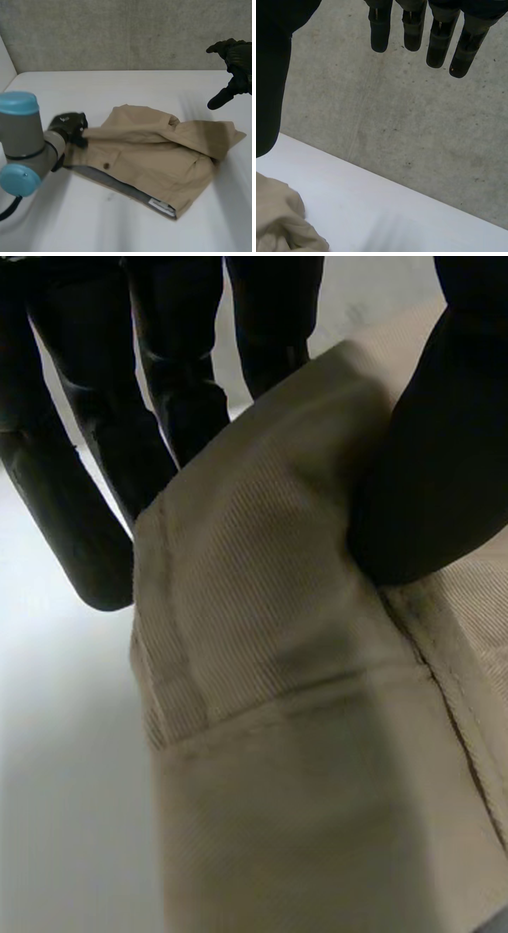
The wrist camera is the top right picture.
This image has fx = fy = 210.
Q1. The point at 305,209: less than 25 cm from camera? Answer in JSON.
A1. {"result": false}

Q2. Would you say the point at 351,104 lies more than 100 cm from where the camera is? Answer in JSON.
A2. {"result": false}

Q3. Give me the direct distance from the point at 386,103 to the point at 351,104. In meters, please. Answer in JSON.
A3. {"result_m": 0.129}

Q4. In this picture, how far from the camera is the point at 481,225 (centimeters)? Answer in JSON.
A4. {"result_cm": 59.0}

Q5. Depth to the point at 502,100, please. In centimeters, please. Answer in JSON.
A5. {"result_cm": 58.8}

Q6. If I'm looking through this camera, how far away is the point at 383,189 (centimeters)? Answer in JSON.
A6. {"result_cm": 61.3}

